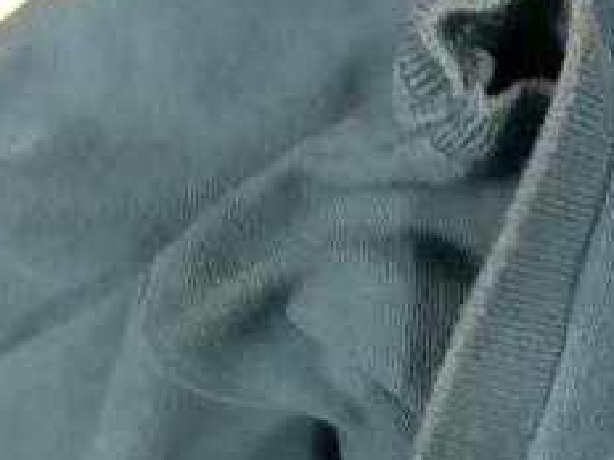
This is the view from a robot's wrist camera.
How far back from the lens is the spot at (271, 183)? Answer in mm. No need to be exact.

203 millimeters.

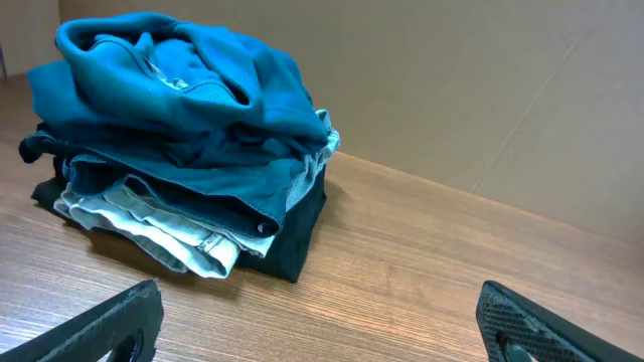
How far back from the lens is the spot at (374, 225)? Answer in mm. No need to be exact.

445 millimeters.

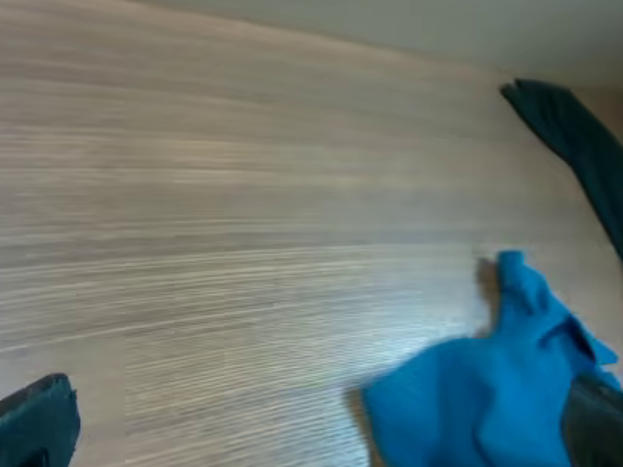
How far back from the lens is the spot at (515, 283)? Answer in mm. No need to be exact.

418 millimeters.

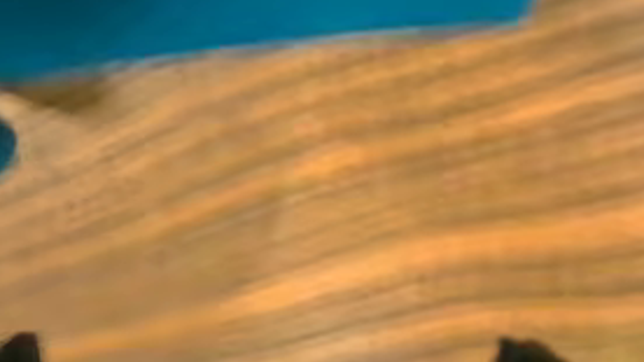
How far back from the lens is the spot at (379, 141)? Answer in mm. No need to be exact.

161 millimeters.

